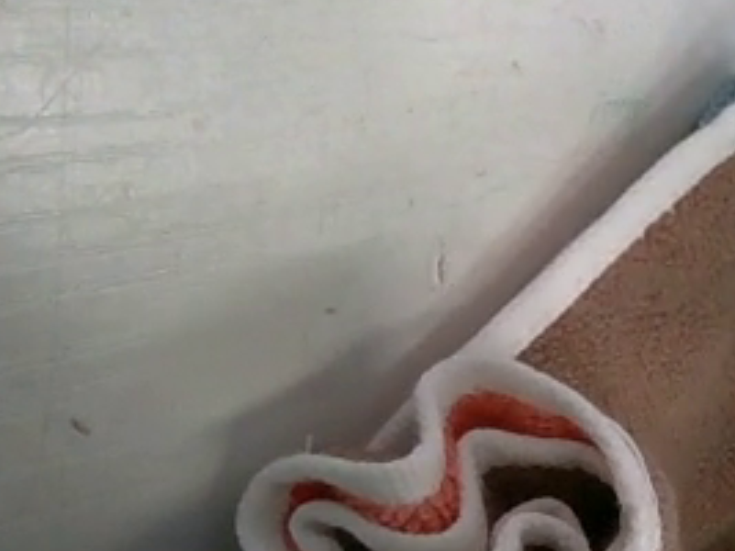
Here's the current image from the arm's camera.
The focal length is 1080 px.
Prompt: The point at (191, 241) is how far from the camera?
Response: 11.3 cm

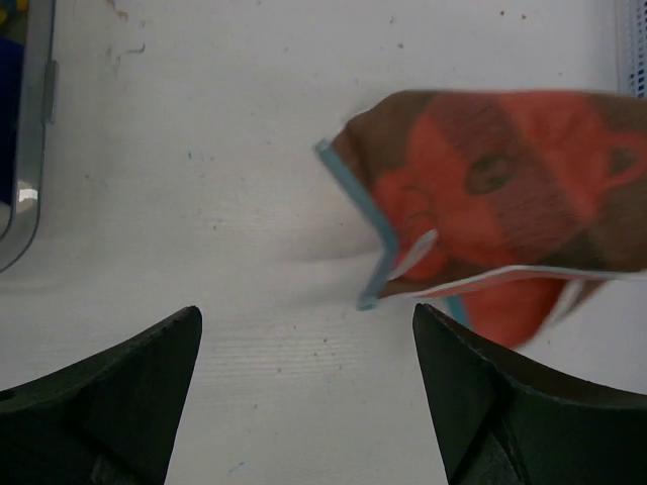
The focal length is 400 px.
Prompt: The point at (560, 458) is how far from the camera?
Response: 6.0 cm

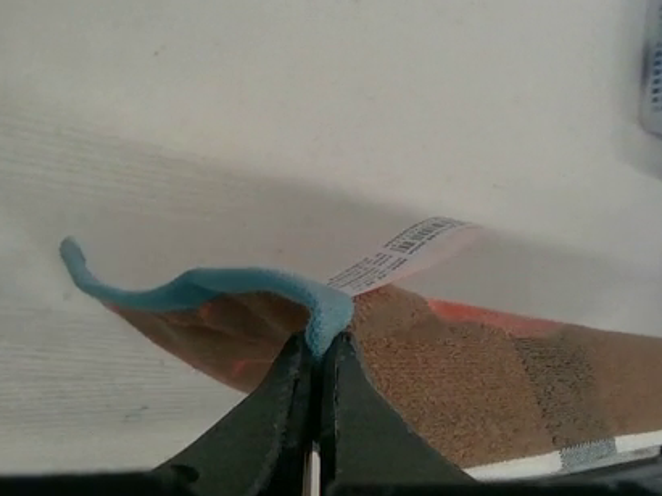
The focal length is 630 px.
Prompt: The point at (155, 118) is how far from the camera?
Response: 36.3 cm

